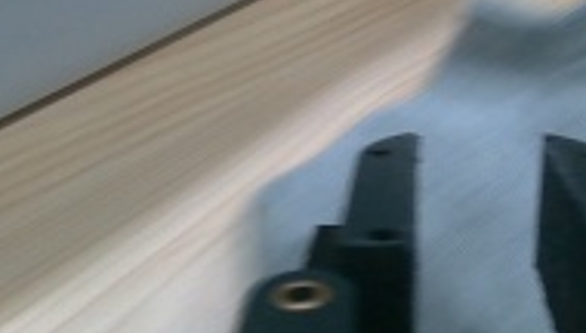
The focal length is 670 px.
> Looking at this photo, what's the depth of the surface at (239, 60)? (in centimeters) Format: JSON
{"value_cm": 18.6}
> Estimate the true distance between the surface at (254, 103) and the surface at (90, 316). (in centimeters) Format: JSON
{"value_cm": 6.4}
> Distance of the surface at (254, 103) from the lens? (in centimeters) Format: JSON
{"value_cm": 17.7}
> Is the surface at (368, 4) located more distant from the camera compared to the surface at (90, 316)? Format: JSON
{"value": true}
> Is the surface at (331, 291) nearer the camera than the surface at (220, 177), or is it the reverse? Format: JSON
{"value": "surface at (331, 291)"}
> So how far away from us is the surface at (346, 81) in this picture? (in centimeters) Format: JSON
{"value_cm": 18.1}
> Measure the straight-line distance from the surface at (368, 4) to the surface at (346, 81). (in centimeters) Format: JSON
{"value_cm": 3.3}
